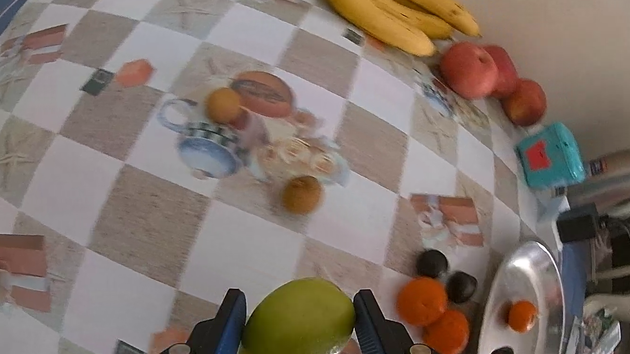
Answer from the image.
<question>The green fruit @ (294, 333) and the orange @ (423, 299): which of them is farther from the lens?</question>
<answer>The orange</answer>
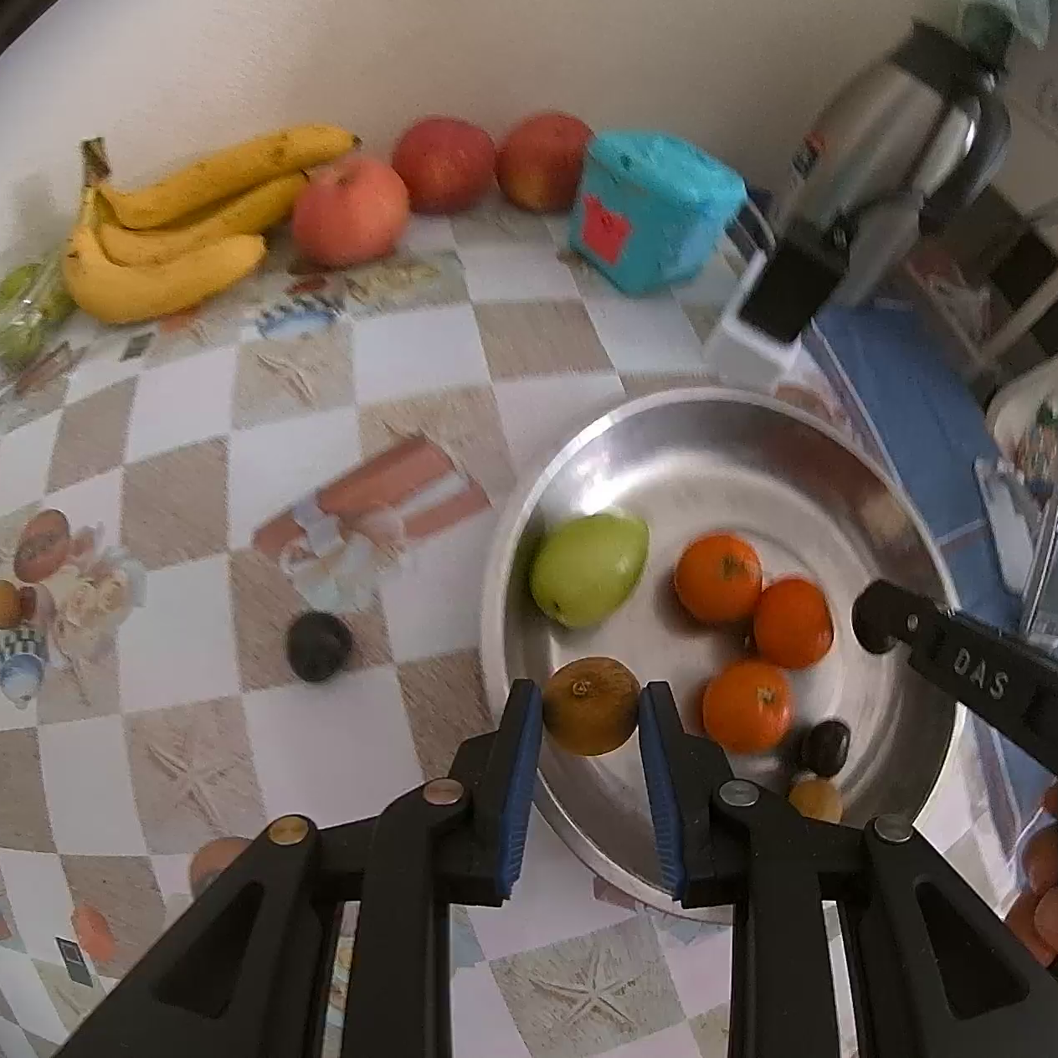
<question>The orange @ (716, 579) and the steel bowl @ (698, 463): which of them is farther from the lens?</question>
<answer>The steel bowl</answer>
